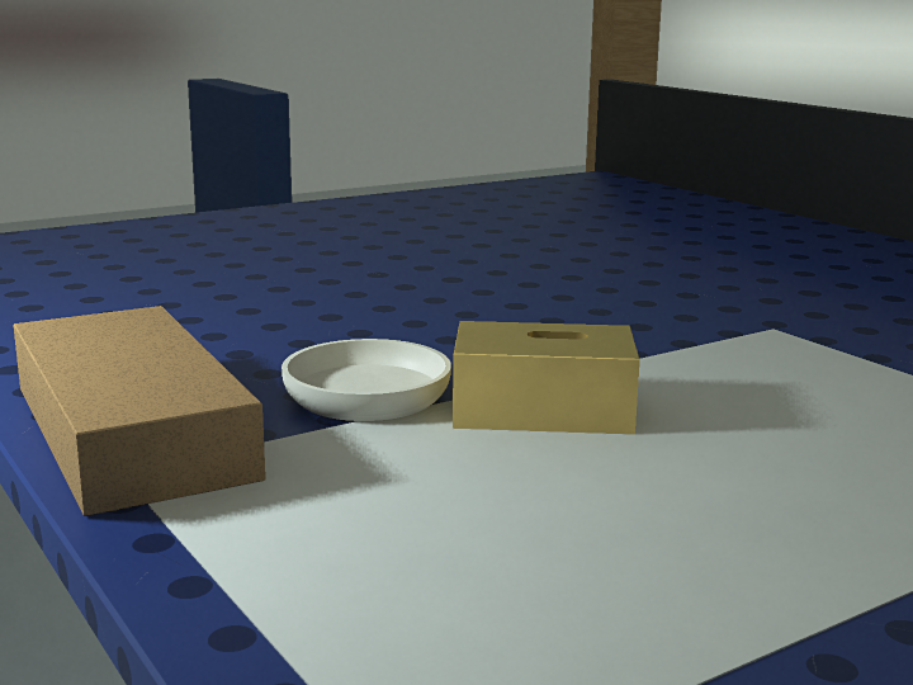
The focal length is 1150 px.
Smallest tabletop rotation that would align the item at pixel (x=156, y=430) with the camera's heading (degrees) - 28°
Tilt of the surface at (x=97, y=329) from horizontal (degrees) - 0°
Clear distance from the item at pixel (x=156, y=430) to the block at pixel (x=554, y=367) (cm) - 12 cm
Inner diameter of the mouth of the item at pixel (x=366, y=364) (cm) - 10 cm
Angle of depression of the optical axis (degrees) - 18°
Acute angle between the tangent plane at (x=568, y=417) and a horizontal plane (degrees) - 90°
